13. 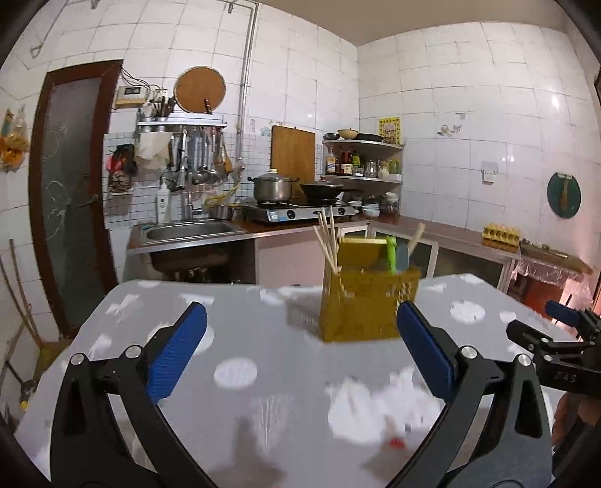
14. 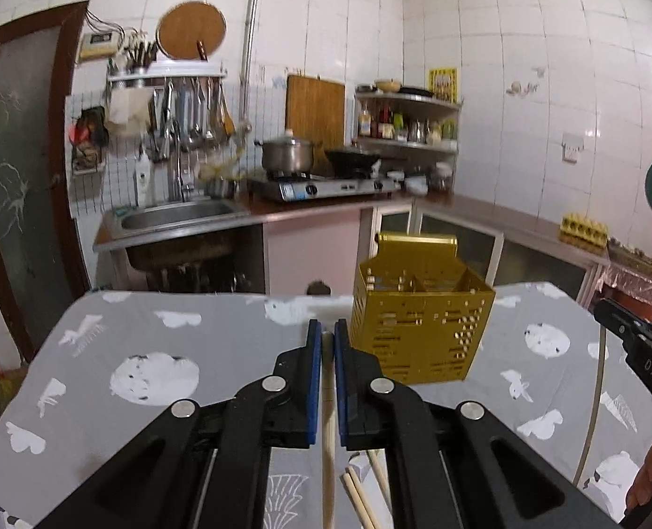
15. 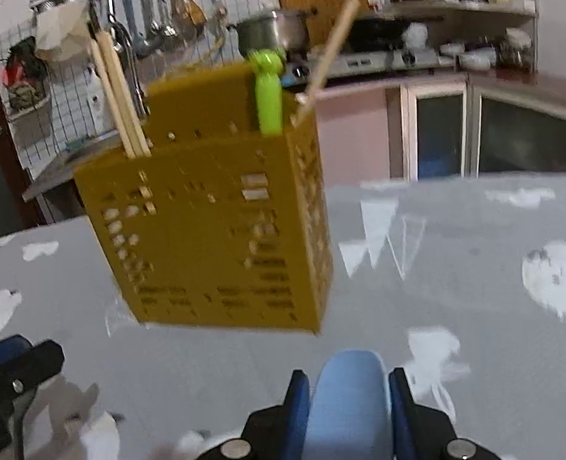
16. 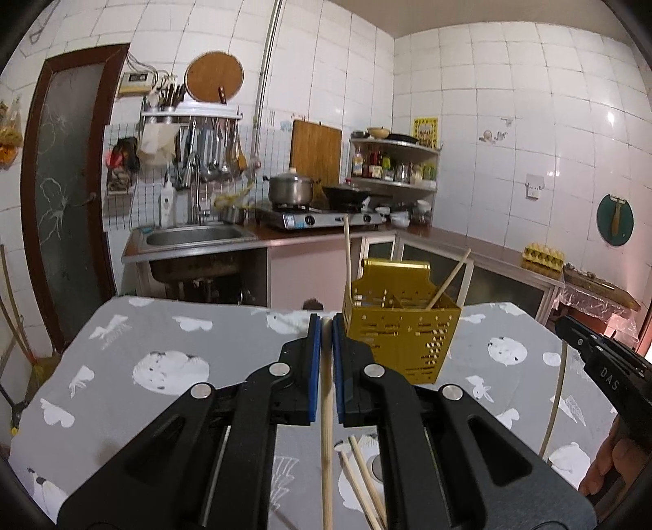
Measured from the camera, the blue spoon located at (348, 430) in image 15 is 9 cm away.
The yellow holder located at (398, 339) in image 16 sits 30 cm from the camera.
